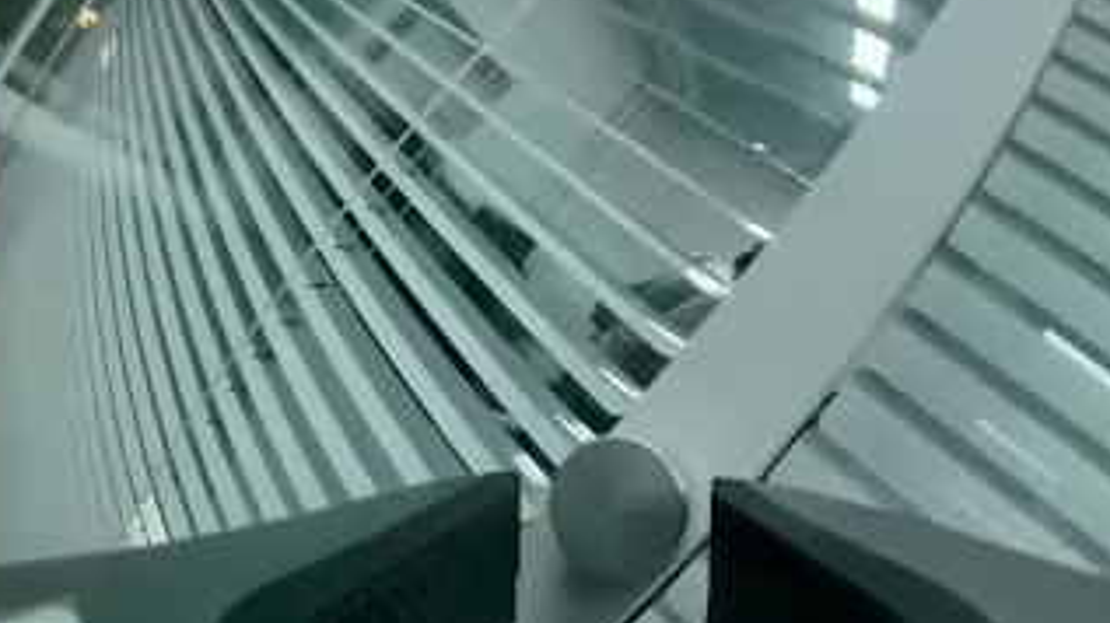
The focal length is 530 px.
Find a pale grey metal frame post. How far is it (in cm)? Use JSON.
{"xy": [744, 386], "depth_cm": 11.9}
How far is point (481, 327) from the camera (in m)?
0.18
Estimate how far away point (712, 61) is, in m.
0.20
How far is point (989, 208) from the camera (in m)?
0.14
